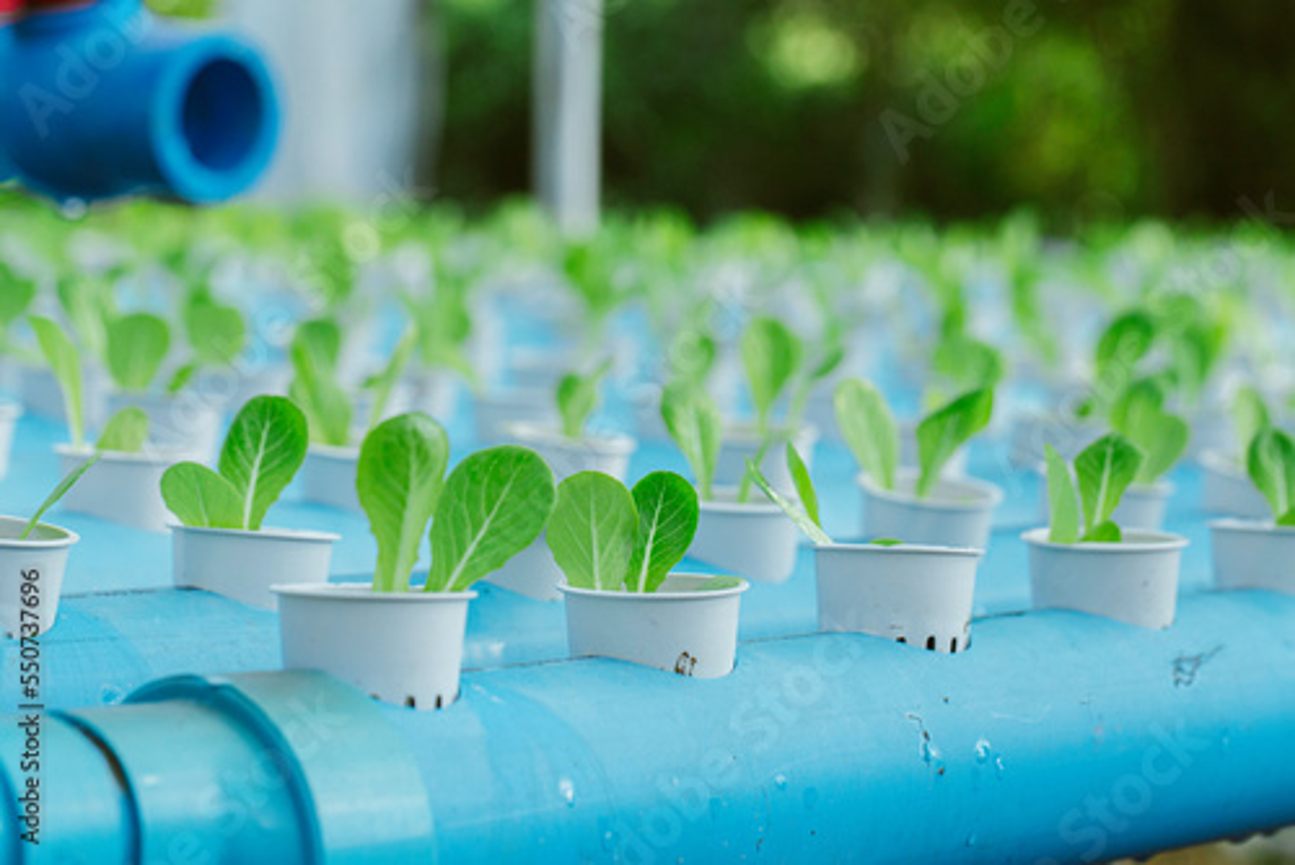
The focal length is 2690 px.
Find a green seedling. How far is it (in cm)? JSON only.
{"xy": [622, 529], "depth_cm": 70.0}
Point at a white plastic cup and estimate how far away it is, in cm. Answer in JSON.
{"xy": [379, 640], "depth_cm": 65.5}
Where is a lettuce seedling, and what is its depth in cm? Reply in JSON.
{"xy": [767, 376], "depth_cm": 99.2}
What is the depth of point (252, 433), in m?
0.718
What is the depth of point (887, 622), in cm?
75.5
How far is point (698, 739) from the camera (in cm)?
68.3
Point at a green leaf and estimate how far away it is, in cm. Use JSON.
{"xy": [400, 490], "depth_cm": 67.4}
